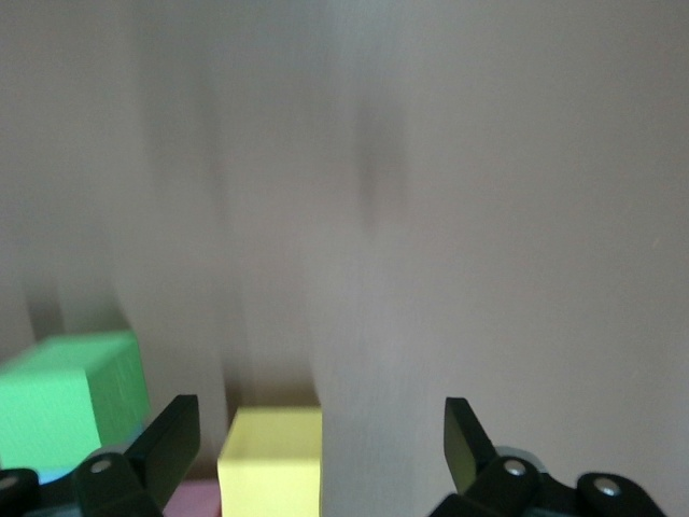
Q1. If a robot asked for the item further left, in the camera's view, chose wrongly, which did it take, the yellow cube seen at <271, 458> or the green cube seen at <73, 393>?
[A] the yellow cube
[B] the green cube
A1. [A]

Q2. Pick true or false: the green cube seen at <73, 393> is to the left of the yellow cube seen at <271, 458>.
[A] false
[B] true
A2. [B]

